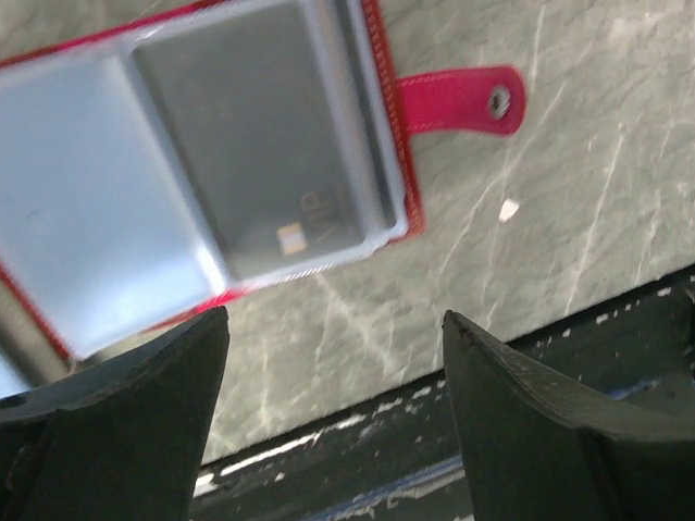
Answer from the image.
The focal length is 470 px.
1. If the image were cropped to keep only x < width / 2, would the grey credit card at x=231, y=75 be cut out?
No.
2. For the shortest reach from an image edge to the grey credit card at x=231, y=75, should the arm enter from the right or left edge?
Left.
